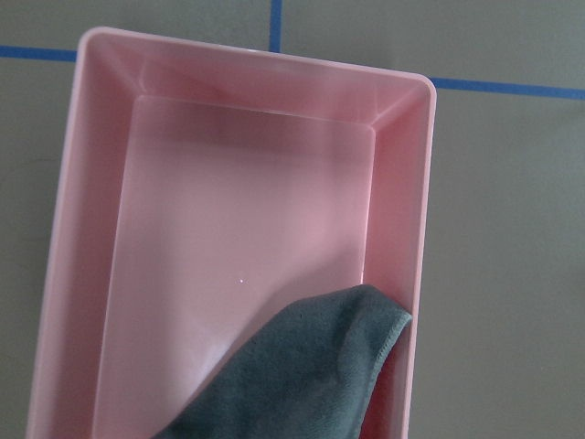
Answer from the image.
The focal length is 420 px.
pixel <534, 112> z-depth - 0.425 meters
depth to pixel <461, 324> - 0.407 meters
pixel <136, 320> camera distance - 0.368 meters
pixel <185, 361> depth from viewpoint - 0.371 meters
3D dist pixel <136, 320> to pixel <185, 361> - 0.056 meters
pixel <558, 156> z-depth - 0.426 meters
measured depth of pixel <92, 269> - 0.325 meters
